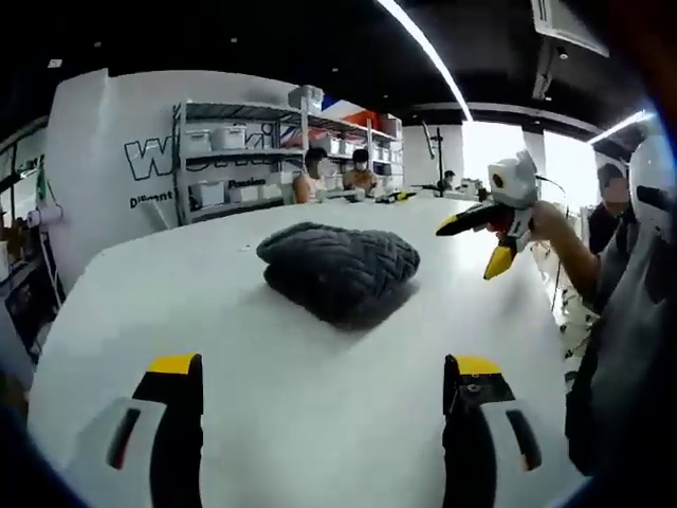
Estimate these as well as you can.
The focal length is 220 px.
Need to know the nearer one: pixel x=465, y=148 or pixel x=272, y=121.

pixel x=272, y=121

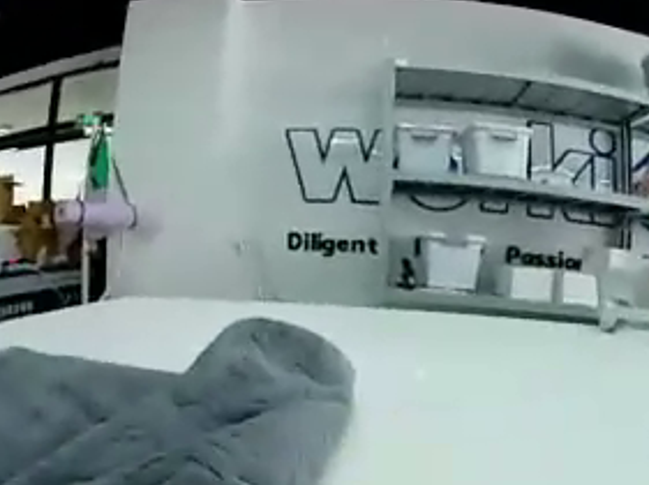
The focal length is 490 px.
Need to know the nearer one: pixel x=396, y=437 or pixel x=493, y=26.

pixel x=396, y=437

